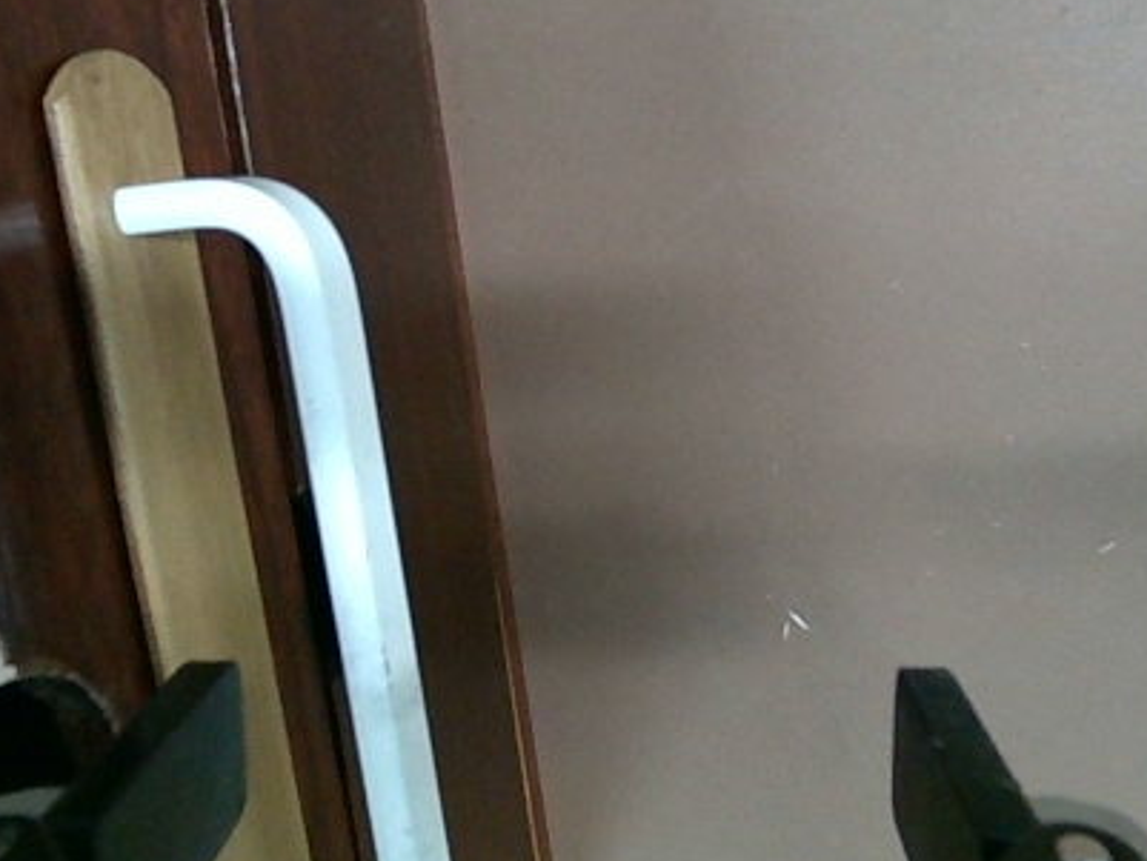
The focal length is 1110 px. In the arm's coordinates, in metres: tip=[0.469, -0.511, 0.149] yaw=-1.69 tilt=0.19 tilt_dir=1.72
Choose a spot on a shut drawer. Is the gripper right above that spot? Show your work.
Shut drawer: pixel (187, 556)
Spot straight below the gripper: (704, 448)
Gap right in the picture ~ -0.063 m
Gap up in the picture ~ 0.022 m, ignoring height (the point only appears below the landing spot because of the viewpoint)
Picture right, in the arm's axes = (cos(yaw), sin(yaw)) = (cos(-1.69), sin(-1.69)) = (-0.119, -0.993)
Picture up, in the arm's axes = (-sin(yaw), cos(yaw)) = (0.993, -0.119)
Move = gap right * picture right + gap up * picture up = -0.063 * (-0.119, -0.993) + 0.022 * (0.993, -0.119) = (0.029, 0.060) m
Target = tip + move = (0.469, -0.511) + (0.029, 0.060) = (0.498, -0.451) m
Distance to move = sqrt(0.029**2 + 0.060**2) = 0.067 m
Lined up (within 0.02 m)? 0.067 >= 0.02, so no
